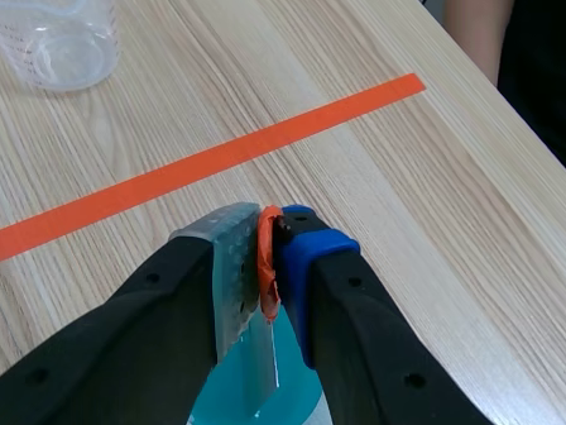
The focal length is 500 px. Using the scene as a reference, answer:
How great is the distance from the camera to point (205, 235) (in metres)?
0.106

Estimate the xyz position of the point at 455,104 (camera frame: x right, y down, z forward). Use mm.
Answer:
(146, -92, 410)

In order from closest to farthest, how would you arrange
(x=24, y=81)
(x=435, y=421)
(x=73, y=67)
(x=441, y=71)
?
(x=435, y=421)
(x=73, y=67)
(x=24, y=81)
(x=441, y=71)

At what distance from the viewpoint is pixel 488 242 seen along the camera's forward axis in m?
0.353

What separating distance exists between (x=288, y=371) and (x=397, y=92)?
0.246 meters

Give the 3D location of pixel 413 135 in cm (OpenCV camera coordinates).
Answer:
(10.4, -6.1, 38.8)

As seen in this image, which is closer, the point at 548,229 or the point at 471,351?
the point at 471,351

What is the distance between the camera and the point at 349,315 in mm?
79

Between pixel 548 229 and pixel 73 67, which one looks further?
pixel 548 229

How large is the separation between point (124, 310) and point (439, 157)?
342 millimetres

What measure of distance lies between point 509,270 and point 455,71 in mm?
186

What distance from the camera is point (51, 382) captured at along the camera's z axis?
0.209ft

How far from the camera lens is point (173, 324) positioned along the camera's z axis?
0.289 ft

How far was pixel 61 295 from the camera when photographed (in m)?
0.296

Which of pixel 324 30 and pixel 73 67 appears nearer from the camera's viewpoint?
pixel 73 67

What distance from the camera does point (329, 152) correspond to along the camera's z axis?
369 millimetres

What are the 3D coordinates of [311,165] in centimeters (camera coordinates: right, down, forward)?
(2.1, -3.5, 36.2)

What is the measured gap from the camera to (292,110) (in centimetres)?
38.2

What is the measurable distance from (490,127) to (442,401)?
389 mm

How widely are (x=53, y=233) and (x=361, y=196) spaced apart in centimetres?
20.4

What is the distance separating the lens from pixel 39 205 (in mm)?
319

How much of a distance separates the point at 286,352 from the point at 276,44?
0.837ft

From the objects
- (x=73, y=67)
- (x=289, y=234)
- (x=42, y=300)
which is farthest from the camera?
(x=73, y=67)
